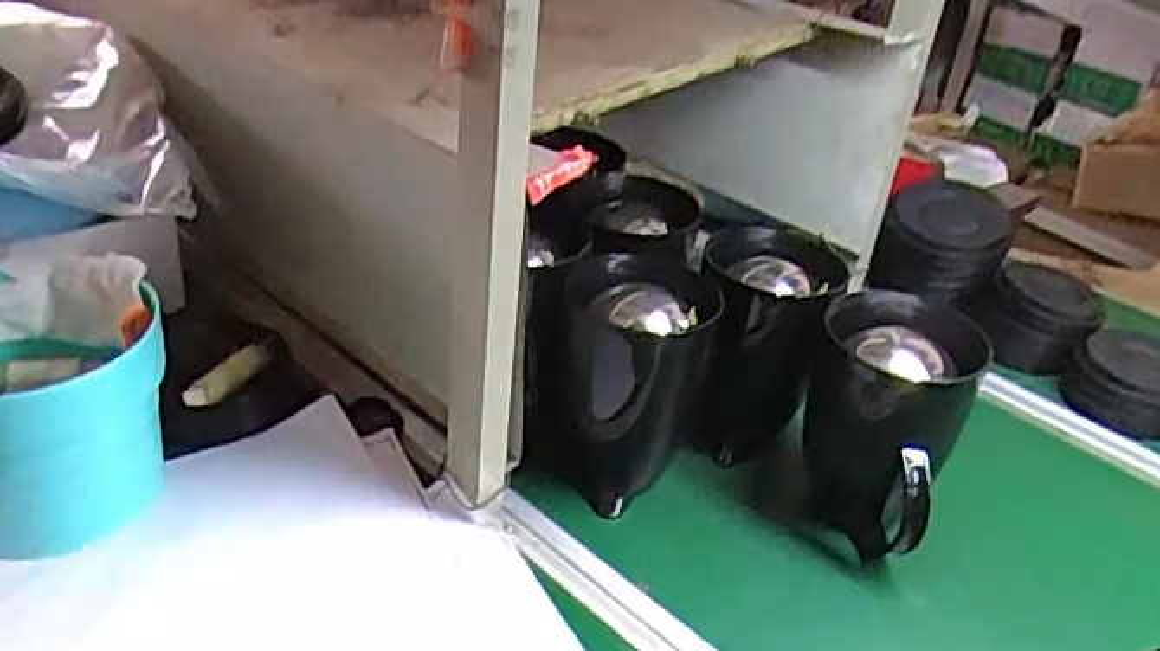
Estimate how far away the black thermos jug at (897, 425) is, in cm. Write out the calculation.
Opposite edges: (957, 309), (861, 558)
True span ≈ 22.7 cm
Span in pixels = √((957 − 861)² + (558 − 309)²) = 267 px
Focal length ≈ 960 px
Depth = focal length × true span ÷ span in pixels = 960 × 22.7 ÷ 267 = 81.6 cm
